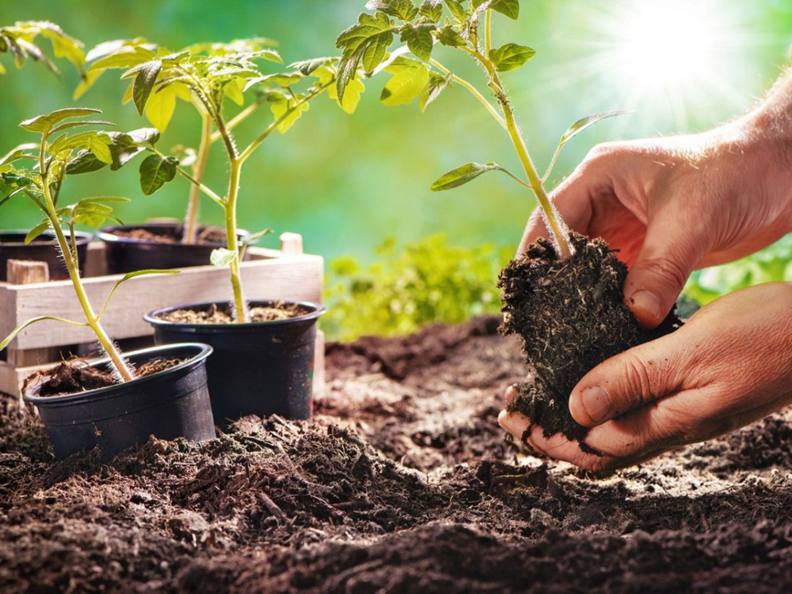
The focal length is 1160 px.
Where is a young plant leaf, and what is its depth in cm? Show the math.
Location: (577, 130)
Edge pixels: (542, 176), (624, 110)
Size in the image = √((624 − 542)² + (176 − 110)²) = 105 px
Real size ≈ 5.4 cm
Distance = focal length × real size ÷ size in the image = 1160 × 5.4 ÷ 105 = 59.7 cm
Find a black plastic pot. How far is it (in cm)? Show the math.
Location: (133, 406)
Edge pixels: (46, 427), (206, 387)
Size in the image = √((206 − 46)² + (427 − 387)²) = 165 px
Real size ≈ 8.5 cm
Distance = focal length × real size ÷ size in the image = 1160 × 8.5 ÷ 165 = 59.8 cm
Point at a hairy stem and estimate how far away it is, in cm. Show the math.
Location: (77, 279)
Edge pixels: (41, 141), (122, 381)
Size in the image = √((122 − 41)² + (381 − 141)²) = 253 px
Real size ≈ 13.4 cm
Distance = focal length × real size ÷ size in the image = 1160 × 13.4 ÷ 253 = 61.4 cm
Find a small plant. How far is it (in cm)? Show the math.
Location: (208, 98)
Edge pixels: (182, 50), (246, 321)
Size in the image = √((246 − 182)² + (321 − 50)²) = 278 px
Real size ≈ 16.4 cm
Distance = focal length × real size ÷ size in the image = 1160 × 16.4 ÷ 278 = 68.4 cm
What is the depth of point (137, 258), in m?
0.845
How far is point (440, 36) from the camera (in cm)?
58.1
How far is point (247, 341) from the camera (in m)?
0.680
